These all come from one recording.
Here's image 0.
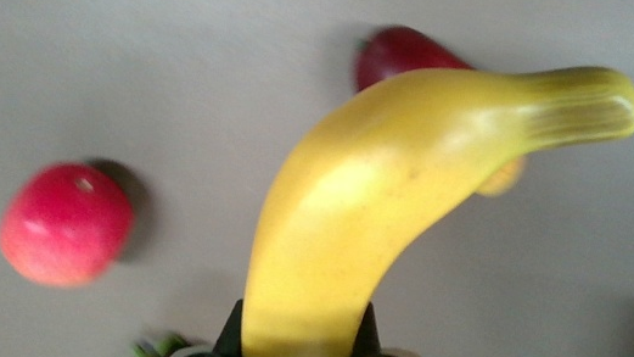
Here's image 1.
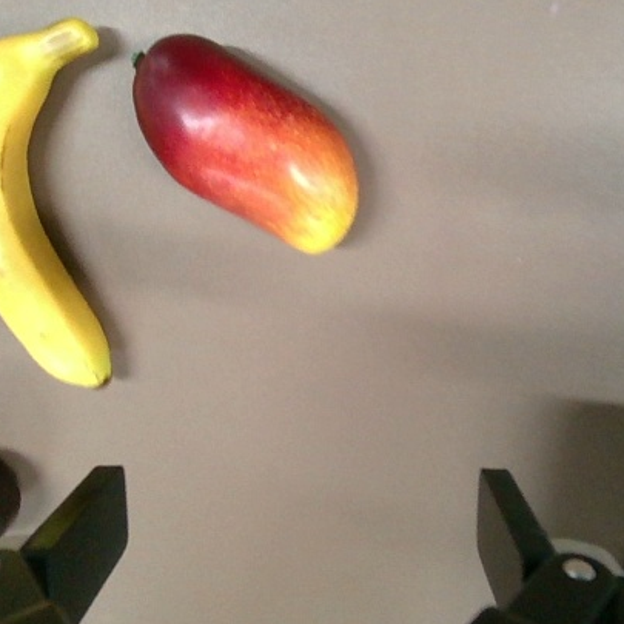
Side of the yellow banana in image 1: left.
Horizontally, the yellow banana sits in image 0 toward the right.
